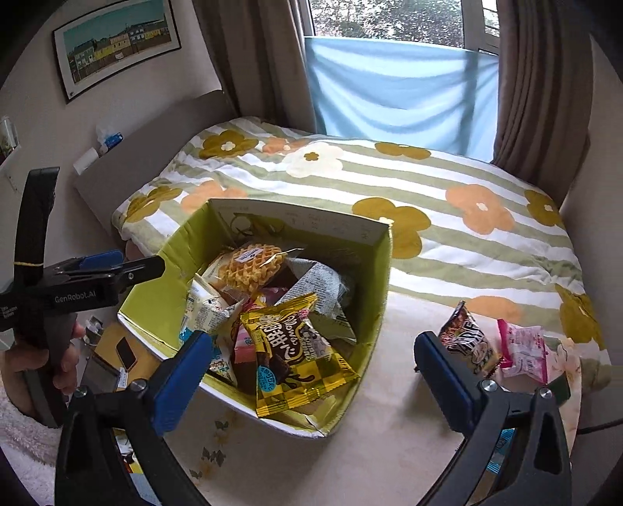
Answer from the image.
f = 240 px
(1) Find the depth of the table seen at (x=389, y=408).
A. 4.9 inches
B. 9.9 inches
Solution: B
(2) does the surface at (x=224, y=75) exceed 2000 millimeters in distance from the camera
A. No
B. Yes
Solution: A
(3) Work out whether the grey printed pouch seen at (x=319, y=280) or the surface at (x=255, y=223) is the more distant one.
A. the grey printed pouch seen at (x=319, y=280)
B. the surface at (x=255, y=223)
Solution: B
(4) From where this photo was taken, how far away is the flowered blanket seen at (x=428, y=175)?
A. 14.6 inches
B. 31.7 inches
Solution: B
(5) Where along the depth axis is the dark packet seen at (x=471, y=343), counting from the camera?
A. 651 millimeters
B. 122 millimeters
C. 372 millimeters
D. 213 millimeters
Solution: D
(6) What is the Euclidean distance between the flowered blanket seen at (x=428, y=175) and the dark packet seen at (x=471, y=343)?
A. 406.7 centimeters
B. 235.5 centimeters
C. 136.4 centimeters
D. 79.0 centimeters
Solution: D
